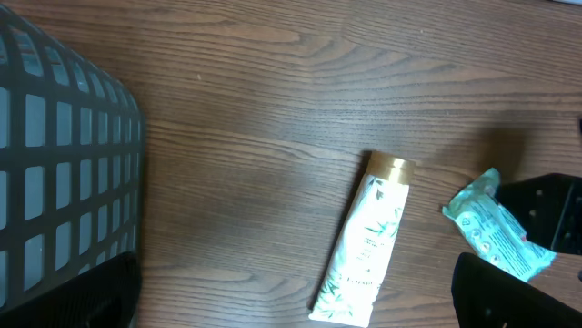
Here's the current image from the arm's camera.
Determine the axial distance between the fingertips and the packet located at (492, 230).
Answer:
Around 18.4 centimeters.
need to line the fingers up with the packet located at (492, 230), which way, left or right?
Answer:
Right.
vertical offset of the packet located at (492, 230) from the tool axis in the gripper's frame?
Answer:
Down by 13.2 centimeters.
